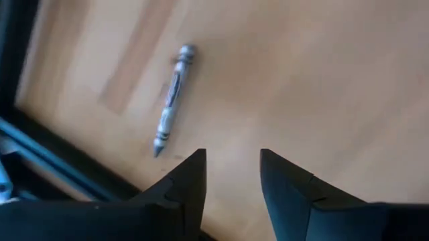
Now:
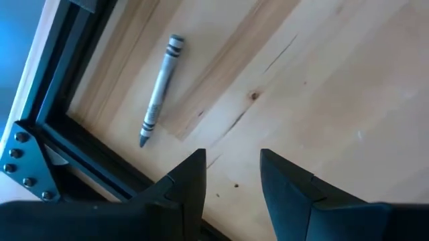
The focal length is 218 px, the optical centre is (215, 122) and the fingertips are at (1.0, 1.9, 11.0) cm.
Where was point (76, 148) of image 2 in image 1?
[26, 137]
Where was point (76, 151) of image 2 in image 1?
[25, 139]
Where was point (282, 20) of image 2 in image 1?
out of view
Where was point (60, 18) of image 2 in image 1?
out of view
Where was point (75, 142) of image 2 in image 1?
[25, 131]
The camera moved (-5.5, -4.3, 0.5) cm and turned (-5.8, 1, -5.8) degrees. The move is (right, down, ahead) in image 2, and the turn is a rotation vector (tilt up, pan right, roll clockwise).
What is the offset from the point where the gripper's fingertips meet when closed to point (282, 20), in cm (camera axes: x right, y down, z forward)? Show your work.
Match in image 1: out of view, so can't triangulate
Depth by eye: about 12.8 cm
Right of the camera = (x - centre x) * depth / focal length = (282 - 215) * 12.8 / 218 = 3.9 cm
Down from the camera = (y - centre y) * depth / focal length = (20 - 122) * 12.8 / 218 = -6.0 cm
From the fingertips = (right, down, depth) - fingertips = (3.9, -6.0, 12.8) - (1.0, 1.9, 11.0) = (2.9, -7.9, 1.8) cm
Is that point where the fingertips would close? no
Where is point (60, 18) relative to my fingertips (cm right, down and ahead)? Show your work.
Match in image 1: out of view, so can't triangulate
Depth by eye: about 13.4 cm
Right of the camera: about -9.7 cm
Down from the camera: about -6.5 cm
From the fingertips = (right, down, depth) - fingertips = (-9.7, -6.5, 13.4) - (1.0, 1.9, 11.0) = (-10.7, -8.4, 2.4) cm
Is that point where the fingertips would close? no
